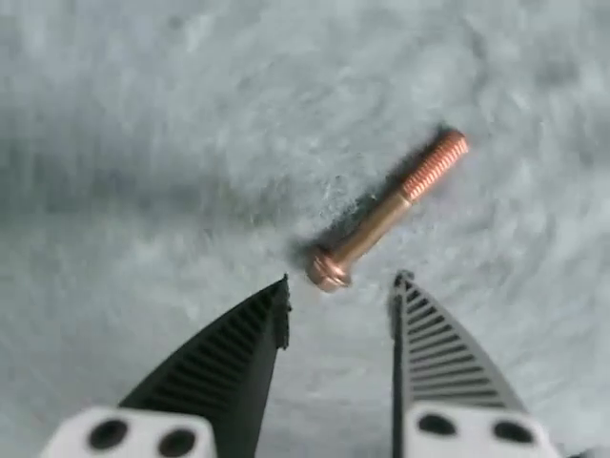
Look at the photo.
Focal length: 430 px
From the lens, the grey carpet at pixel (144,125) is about 0.15 m away.
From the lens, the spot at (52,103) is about 0.14 m away.
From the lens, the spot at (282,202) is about 0.16 m away.
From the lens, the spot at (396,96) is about 0.14 m away.
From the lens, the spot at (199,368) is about 0.09 m away.
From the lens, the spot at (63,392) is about 0.21 m away.
